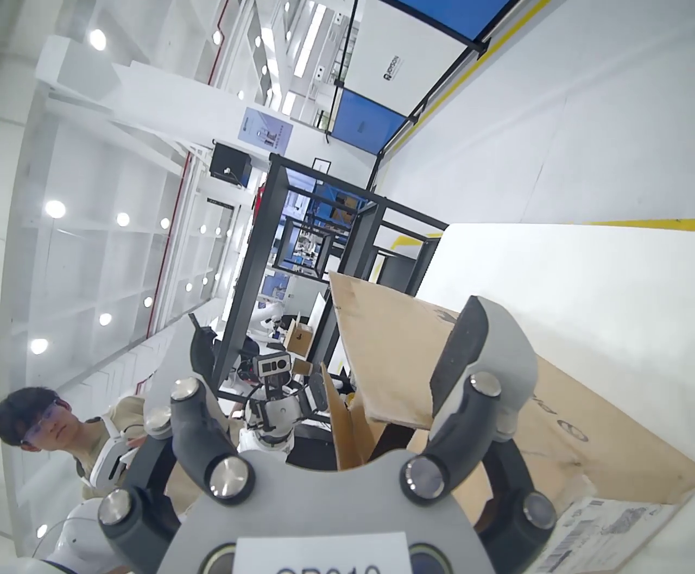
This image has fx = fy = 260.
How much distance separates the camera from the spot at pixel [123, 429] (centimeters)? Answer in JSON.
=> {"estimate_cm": 81.8}
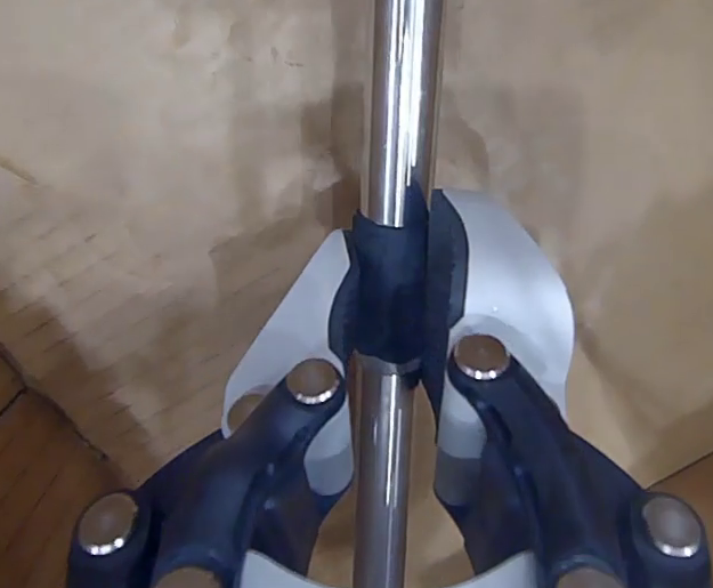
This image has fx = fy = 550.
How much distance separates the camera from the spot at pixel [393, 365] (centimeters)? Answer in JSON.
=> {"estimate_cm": 12.3}
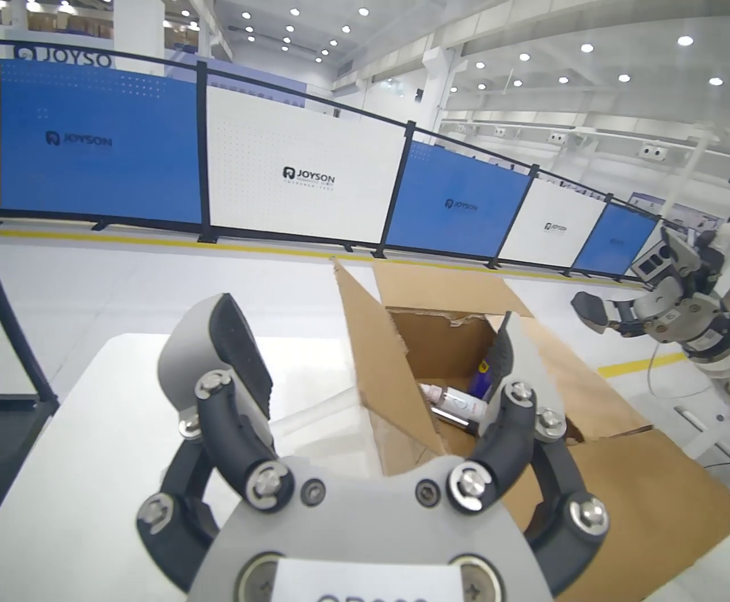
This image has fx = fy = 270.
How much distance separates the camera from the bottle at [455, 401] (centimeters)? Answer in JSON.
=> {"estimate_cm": 44.3}
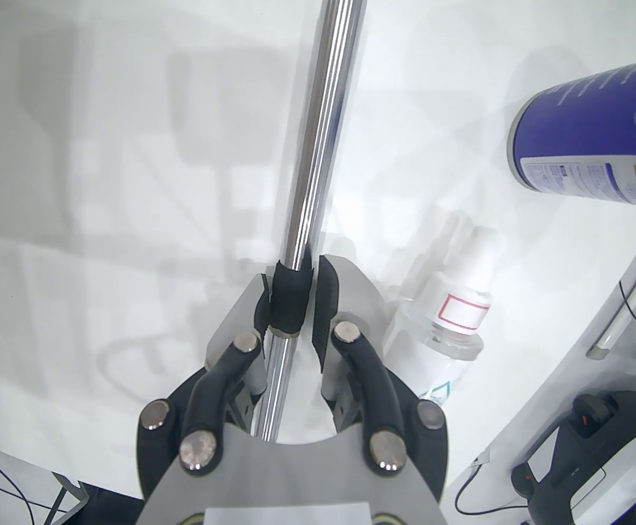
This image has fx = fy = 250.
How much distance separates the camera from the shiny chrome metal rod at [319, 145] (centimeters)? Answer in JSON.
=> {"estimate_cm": 11.3}
